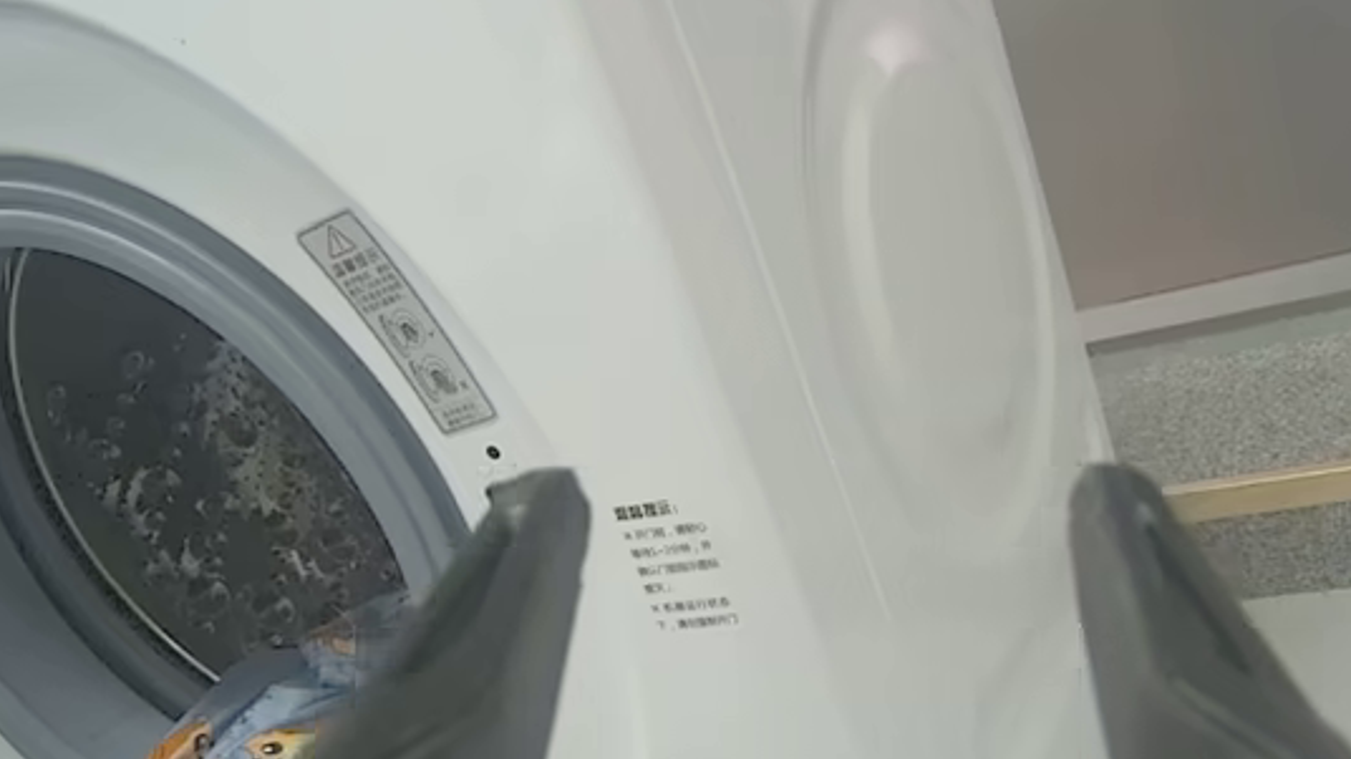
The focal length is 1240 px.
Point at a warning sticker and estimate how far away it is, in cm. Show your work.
Location: (341, 245)
Edge pixels: (322, 219), (477, 425)
Apparent size = sqrt((477 - 322)**2 + (425 - 219)**2) = 258 px
Physical size ~ 8.1 cm
Distance from the camera = focal length * physical size / apparent size = 1240 * 8.1 / 258 = 38.9 cm
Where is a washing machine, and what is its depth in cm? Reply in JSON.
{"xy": [195, 56], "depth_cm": 36.8}
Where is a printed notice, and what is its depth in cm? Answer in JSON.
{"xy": [676, 561], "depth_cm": 38.0}
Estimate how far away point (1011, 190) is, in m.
0.66
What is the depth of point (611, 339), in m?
0.36
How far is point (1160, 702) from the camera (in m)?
0.09
